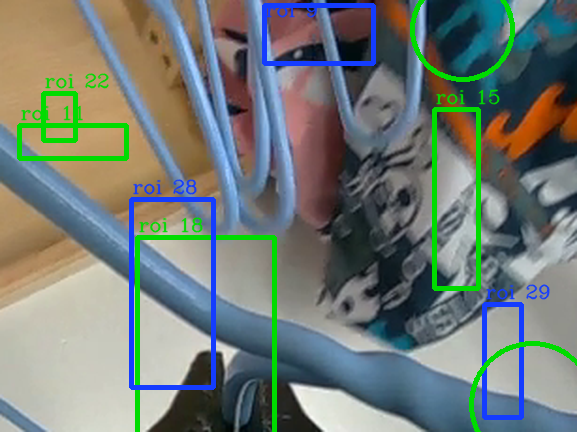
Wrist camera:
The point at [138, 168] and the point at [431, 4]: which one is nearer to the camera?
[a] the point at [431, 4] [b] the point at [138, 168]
[a]
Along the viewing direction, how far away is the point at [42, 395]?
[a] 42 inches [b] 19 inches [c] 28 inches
[b]
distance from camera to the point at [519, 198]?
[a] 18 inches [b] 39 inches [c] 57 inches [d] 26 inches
[a]
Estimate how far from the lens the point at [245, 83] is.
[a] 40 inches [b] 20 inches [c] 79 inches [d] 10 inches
[b]
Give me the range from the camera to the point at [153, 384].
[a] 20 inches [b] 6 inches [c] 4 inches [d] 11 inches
[a]
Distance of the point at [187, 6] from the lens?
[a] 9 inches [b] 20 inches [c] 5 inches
[b]
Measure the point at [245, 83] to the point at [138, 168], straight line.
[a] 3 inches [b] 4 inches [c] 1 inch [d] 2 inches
[b]
